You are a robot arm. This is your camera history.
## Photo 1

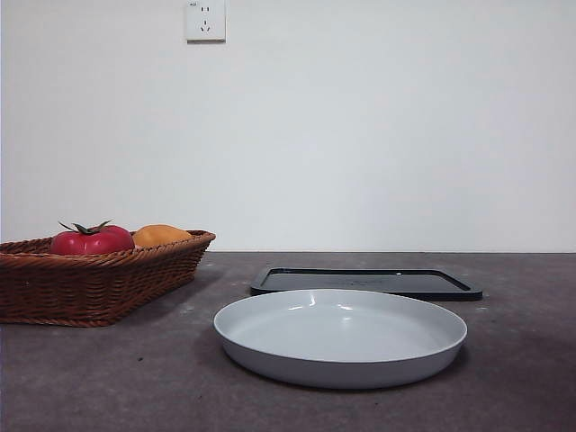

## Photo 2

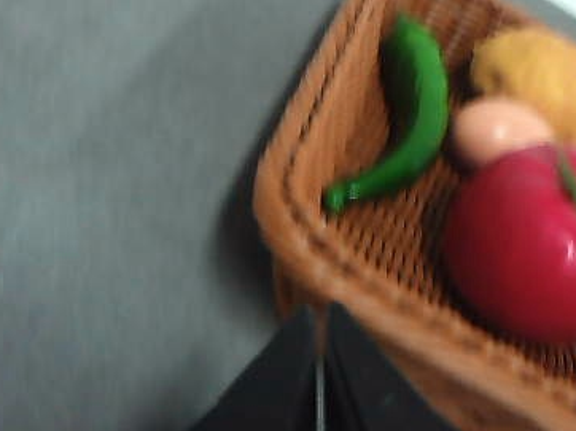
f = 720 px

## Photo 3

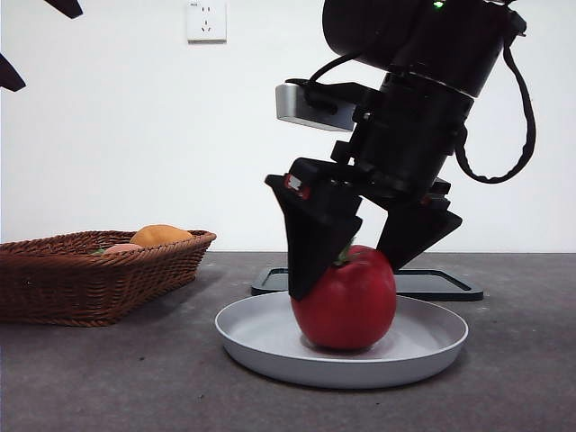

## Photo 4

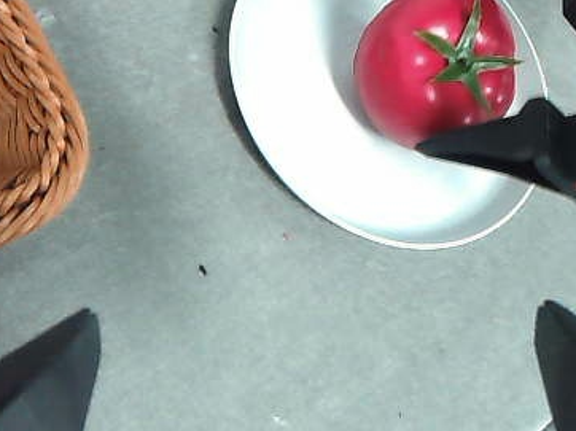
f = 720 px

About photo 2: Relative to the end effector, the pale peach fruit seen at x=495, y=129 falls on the right.
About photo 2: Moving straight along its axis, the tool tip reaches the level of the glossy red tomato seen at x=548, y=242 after 0.132 m.
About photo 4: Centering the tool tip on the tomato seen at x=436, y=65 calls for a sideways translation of 0.053 m to the right.
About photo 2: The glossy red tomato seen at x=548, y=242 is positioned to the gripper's right.
